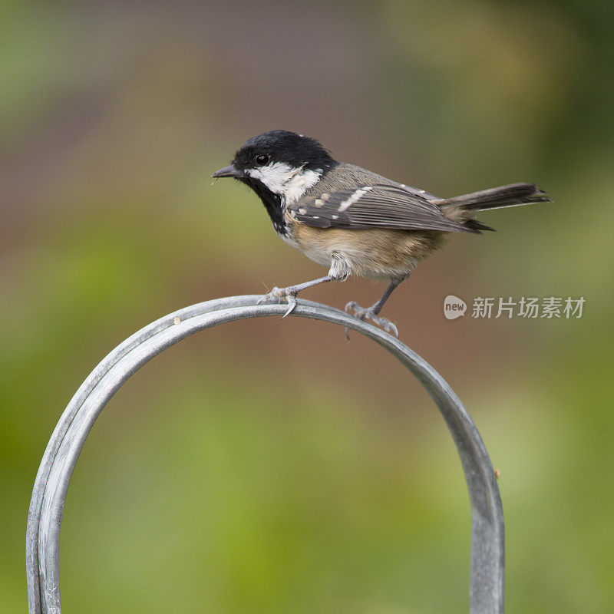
(1) the bird how wide
Solution: 44 millimetres.
(2) How far is the bird from me, looking through this camera?
Solution: 319 millimetres.
(3) Longest side of the bird — how long?
Solution: 104 millimetres.
